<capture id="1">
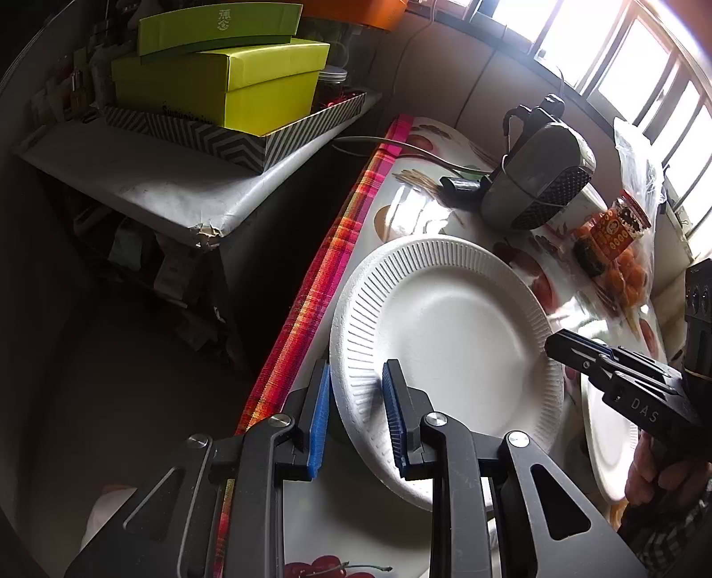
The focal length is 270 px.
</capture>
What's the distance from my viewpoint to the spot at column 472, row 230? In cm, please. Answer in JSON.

{"value_cm": 23.4}

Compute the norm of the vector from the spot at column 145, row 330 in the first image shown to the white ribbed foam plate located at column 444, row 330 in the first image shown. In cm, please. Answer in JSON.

{"value_cm": 85.3}

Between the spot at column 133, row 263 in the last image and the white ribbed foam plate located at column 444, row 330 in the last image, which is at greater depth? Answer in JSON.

{"value": "spot at column 133, row 263 in the last image"}

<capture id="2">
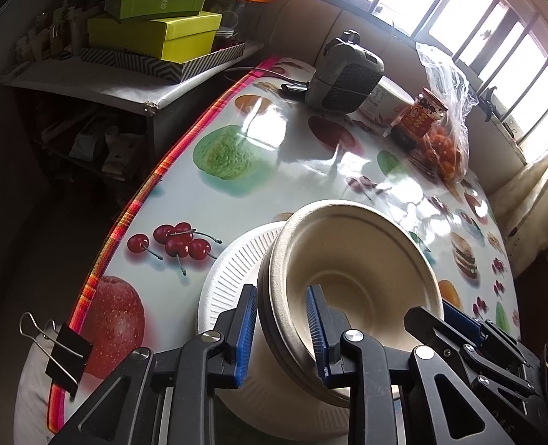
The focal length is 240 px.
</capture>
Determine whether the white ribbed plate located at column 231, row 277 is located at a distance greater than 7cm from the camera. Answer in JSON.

{"value": true}

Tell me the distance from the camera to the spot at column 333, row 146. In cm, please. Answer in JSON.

{"value_cm": 32.1}

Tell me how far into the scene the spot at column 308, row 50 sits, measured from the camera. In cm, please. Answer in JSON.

{"value_cm": 54.7}

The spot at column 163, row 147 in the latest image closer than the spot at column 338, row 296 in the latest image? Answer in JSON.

{"value": false}

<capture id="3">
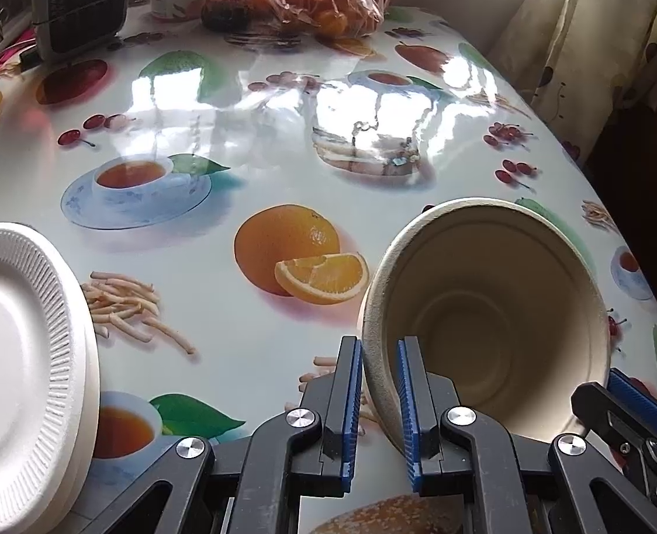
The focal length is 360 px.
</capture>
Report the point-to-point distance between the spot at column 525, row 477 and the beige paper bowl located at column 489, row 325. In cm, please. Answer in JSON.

{"value_cm": 13.1}

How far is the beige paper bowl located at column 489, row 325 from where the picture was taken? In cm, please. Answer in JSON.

{"value_cm": 18.2}

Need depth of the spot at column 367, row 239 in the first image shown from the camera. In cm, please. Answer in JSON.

{"value_cm": 18.9}

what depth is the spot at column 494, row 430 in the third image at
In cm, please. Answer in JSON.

{"value_cm": 6.9}

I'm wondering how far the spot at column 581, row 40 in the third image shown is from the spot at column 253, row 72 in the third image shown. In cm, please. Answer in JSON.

{"value_cm": 53.9}

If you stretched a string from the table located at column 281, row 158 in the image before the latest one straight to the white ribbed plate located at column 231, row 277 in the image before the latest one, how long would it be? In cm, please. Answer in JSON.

{"value_cm": 16.4}

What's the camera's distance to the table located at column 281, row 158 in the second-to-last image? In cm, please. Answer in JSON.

{"value_cm": 27.0}

